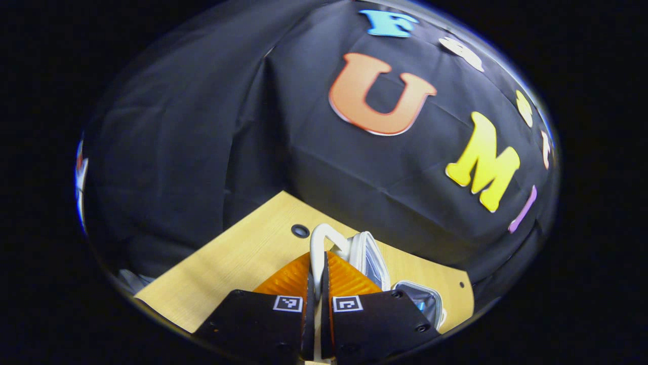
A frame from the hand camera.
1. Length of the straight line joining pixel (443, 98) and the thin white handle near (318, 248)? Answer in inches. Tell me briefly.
Around 22.3 in, point to point.
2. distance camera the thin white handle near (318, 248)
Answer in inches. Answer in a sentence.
The camera is 4.7 in from the thin white handle near (318, 248).
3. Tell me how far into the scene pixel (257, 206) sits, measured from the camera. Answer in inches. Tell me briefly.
Estimated at 23.4 in.
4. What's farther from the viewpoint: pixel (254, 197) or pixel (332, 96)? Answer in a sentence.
It's pixel (254, 197).
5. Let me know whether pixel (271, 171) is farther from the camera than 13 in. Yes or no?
Yes.
